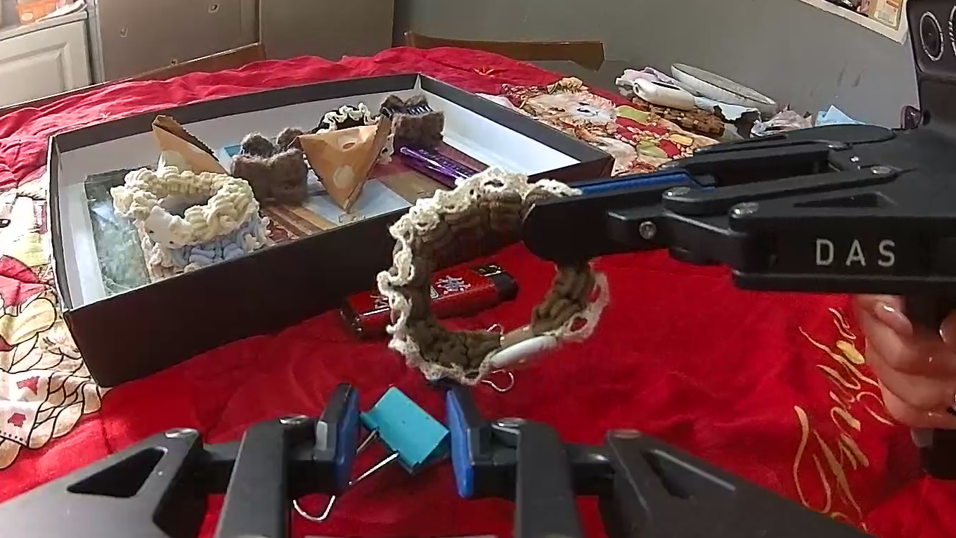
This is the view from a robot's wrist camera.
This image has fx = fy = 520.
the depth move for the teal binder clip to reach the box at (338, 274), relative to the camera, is farther
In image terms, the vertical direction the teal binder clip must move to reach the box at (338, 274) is up.
